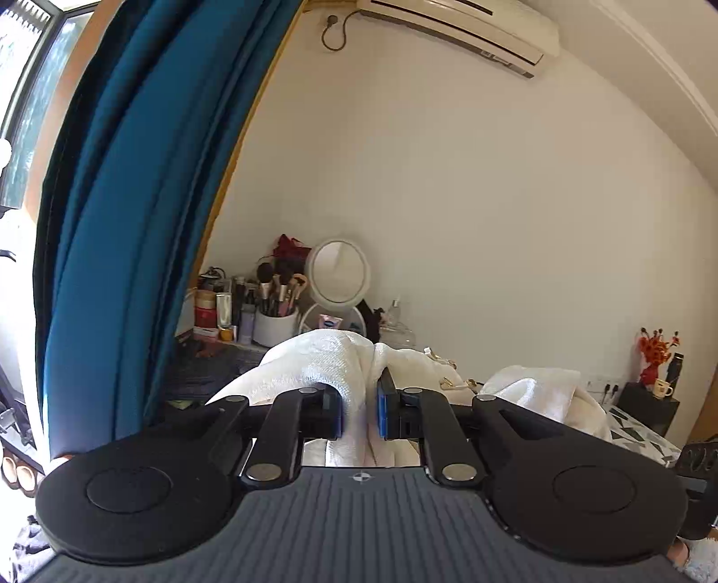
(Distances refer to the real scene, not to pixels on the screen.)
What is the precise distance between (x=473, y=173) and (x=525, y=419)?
1.162 metres

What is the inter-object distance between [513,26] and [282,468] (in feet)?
4.853

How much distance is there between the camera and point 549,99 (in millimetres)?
1063

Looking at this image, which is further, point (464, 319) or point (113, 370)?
point (464, 319)

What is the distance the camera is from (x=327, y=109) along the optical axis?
977mm

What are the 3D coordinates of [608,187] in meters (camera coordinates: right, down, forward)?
(1.134, -0.492, 1.168)

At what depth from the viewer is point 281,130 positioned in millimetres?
973

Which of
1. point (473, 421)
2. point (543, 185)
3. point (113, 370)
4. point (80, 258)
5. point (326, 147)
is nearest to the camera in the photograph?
point (473, 421)

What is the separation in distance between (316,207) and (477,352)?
0.787 metres

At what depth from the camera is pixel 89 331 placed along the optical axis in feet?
1.162

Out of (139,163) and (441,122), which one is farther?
(441,122)

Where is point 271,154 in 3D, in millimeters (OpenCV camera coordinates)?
(-288, -448, 982)

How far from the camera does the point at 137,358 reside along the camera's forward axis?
442 millimetres

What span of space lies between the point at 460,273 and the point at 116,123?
1.083m

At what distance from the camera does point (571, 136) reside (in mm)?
1103

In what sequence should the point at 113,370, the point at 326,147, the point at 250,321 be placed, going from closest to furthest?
the point at 113,370 < the point at 250,321 < the point at 326,147

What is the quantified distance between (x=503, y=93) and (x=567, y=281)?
2.654ft

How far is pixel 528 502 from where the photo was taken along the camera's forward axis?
0.047 metres

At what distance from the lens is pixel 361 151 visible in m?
1.018

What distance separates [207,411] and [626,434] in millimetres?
1594

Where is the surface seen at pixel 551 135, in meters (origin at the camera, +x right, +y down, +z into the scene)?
(0.780, -0.652, 1.094)

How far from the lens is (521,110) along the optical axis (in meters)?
1.061

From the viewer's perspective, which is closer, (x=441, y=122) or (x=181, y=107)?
(x=181, y=107)
